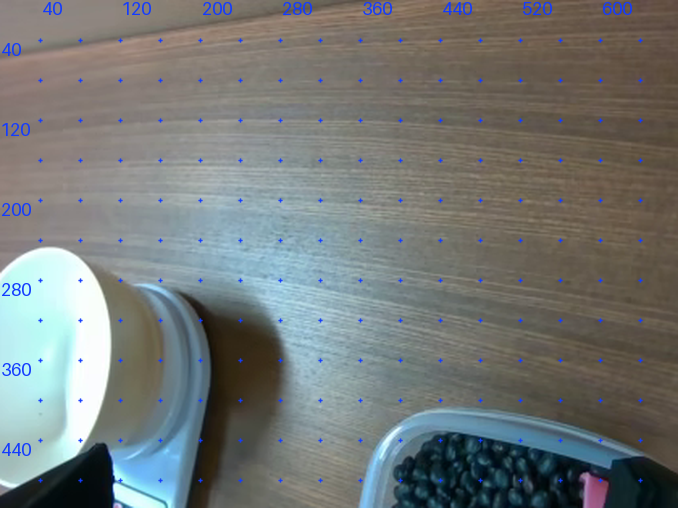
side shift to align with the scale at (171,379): Left by 0.147 m.
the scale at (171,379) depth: 0.387 m.
